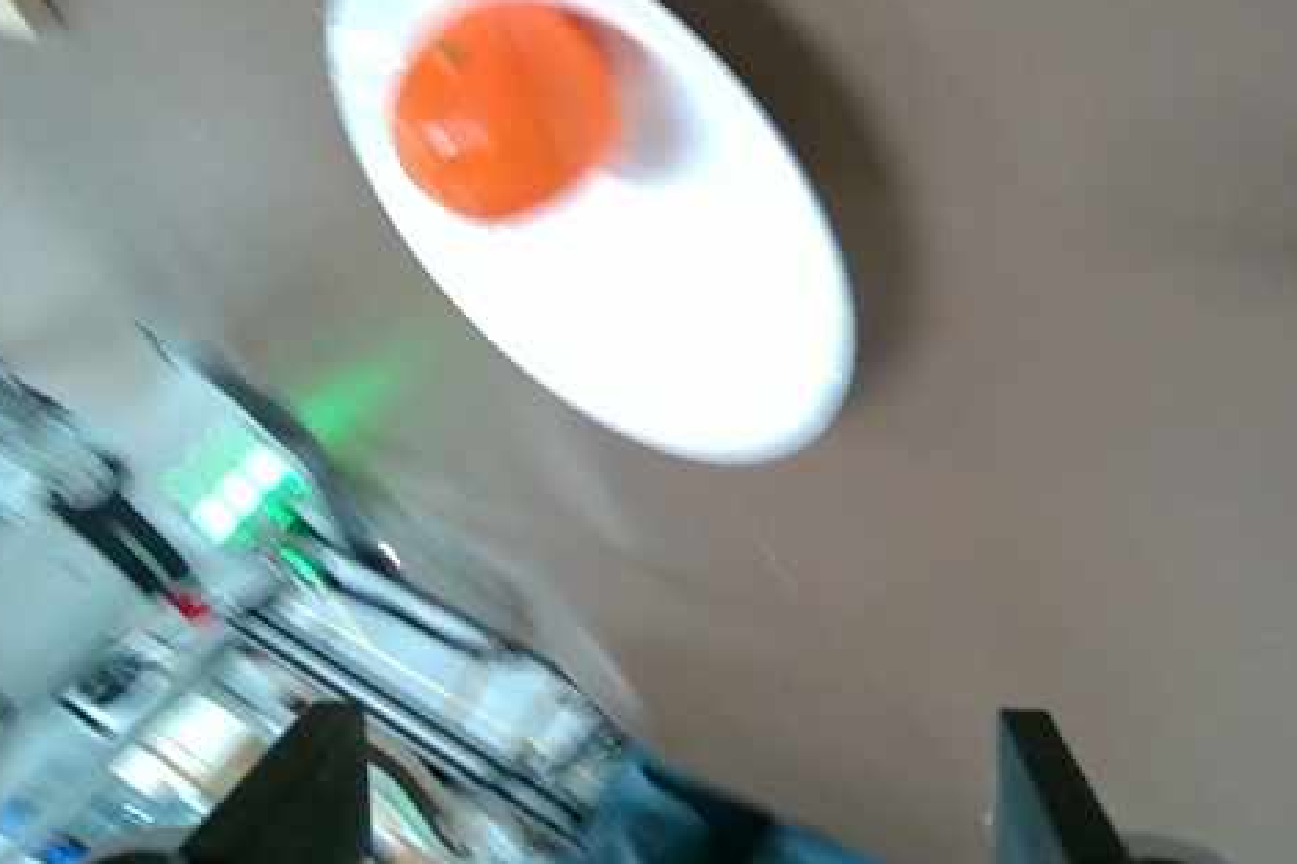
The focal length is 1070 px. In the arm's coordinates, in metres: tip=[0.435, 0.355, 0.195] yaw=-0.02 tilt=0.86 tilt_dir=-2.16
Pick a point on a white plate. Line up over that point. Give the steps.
White plate: at (677, 296)
Going straight down, the gripper lands at: (1097, 113)
Gap right in the picture ≈ -0.136 m
Gap up in the picture ≈ -0.126 m
Picture right, in the arm's axes = (cos(yaw), sin(yaw)) = (cos(-0.02), sin(-0.02)) = (1.000, -0.020)
Picture up, in the arm's axes = (-sin(yaw), cos(yaw)) = (0.020, 1.000)
Move = gap right · picture right + gap up · picture up = -0.136 · (1.000, -0.020) + (-0.126) · (0.020, 1.000) = (-0.139, -0.123) m
New position = tip + move = (0.435, 0.355) + (-0.139, -0.123) = (0.296, 0.232) m
Distance to move = √((-0.139)² + (-0.123)²) = 0.186 m
Lined up before the move (within 0.02 m)? 0.186 ≥ 0.02, so no
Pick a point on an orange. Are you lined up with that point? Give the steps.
Orange: at (506, 111)
Going straight down, the gripper lands at: (1097, 113)
Gap right in the picture ≈ -0.160 m
Gap up in the picture ≈ -0.023 m
Picture right, in the arm's axes = (cos(yaw), sin(yaw)) = (cos(-0.02), sin(-0.02)) = (1.000, -0.020)
Picture up, in the arm's axes = (-sin(yaw), cos(yaw)) = (0.020, 1.000)
Move = gap right · picture right + gap up · picture up = -0.160 · (1.000, -0.020) + (-0.023) · (0.020, 1.000) = (-0.160, -0.020) m
New position = tip + move = (0.435, 0.355) + (-0.160, -0.020) = (0.275, 0.335) m
Distance to move = √((-0.160)² + (-0.020)²) = 0.161 m
Lined up (within 0.02 m)? 0.161 ≥ 0.02, so no
